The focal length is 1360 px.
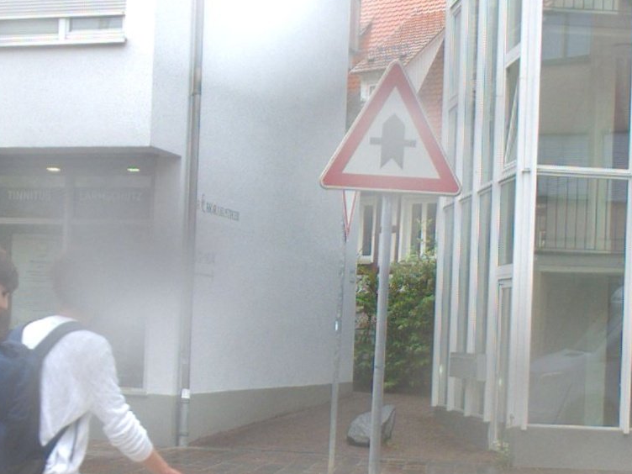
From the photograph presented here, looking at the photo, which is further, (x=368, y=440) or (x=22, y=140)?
(x=368, y=440)

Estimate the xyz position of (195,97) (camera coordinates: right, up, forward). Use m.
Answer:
(-1.50, 1.64, 16.94)

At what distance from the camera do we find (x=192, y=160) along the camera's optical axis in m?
16.9

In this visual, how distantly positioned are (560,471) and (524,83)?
4406 millimetres

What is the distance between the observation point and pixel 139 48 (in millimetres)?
15907

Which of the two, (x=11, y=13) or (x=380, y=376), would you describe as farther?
(x=380, y=376)

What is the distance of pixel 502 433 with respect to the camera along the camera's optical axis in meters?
17.2

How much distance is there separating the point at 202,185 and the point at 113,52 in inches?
83.2

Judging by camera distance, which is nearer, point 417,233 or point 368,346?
point 368,346

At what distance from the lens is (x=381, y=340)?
1076 inches

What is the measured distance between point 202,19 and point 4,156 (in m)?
2.97

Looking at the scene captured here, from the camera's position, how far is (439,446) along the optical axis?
1751 centimetres

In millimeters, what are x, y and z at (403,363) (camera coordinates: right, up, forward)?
(1697, -2349, 26293)

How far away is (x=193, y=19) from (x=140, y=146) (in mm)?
1951

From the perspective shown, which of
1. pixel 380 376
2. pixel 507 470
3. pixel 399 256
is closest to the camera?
pixel 507 470

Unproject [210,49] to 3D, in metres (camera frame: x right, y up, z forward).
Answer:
(-1.35, 2.28, 17.46)

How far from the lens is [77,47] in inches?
635

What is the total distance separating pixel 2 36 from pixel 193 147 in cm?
266

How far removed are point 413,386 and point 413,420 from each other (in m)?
6.00

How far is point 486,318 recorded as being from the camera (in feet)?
61.3

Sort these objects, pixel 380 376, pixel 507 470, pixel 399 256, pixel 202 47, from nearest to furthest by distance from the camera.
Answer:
1. pixel 507 470
2. pixel 202 47
3. pixel 380 376
4. pixel 399 256

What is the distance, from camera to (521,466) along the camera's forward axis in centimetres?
1590

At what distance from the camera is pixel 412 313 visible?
2646 cm
